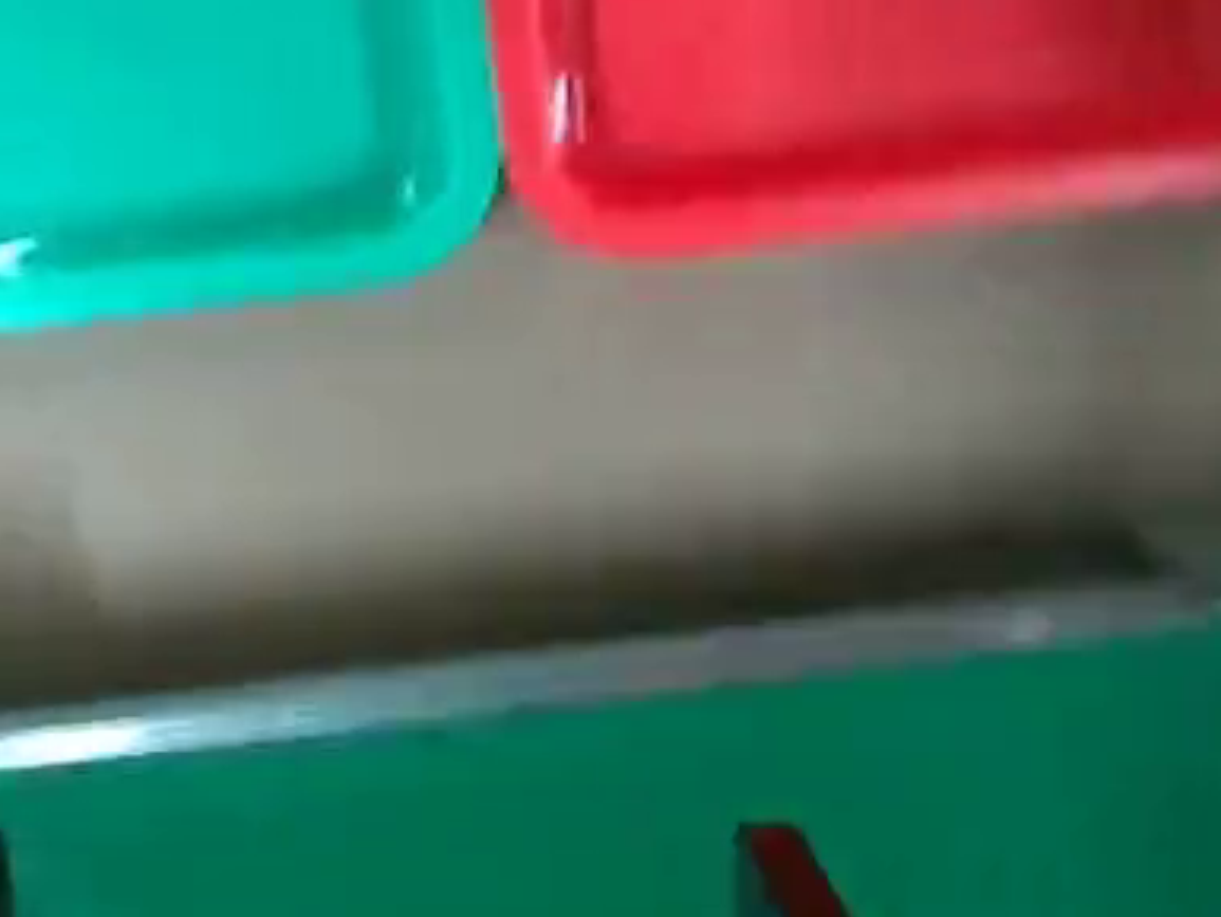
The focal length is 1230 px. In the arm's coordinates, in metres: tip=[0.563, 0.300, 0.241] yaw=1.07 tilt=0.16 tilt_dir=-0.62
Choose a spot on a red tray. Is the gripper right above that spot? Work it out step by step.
Red tray: at (781, 17)
Where the gripper would land: (440, 374)
Gap right in the picture ≈ 0.099 m
Gap up in the picture ≈ 0.105 m
Picture right, in the arm's axes = (cos(yaw), sin(yaw)) = (cos(1.07), sin(1.07)) = (0.480, 0.877)
Picture up, in the arm's axes = (-sin(yaw), cos(yaw)) = (-0.877, 0.480)
Move = gap right × picture right + gap up × picture up = 0.099 × (0.480, 0.877) + 0.105 × (-0.877, 0.480) = (-0.045, 0.137) m
New position = tip + move = (0.563, 0.300) + (-0.045, 0.137) = (0.518, 0.437) m
Distance to move = √((-0.045)² + 0.137²) = 0.144 m
Lined up (within 0.02 m)? 0.144 ≥ 0.02, so no
